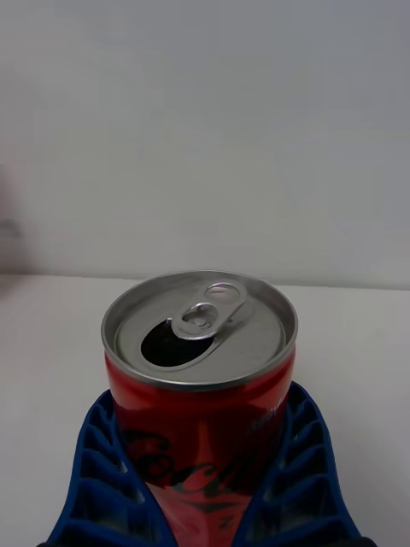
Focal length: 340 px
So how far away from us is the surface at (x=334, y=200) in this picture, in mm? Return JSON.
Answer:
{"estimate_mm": 256}
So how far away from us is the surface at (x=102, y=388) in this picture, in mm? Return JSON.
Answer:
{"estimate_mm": 214}
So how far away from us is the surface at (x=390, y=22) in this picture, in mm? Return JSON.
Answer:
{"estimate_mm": 190}
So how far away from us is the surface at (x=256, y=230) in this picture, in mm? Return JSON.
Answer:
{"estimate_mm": 277}
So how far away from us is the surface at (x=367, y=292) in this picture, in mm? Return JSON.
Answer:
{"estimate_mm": 286}
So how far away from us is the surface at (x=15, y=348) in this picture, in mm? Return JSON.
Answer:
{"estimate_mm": 244}
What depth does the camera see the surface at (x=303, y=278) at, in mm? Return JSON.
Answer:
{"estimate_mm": 301}
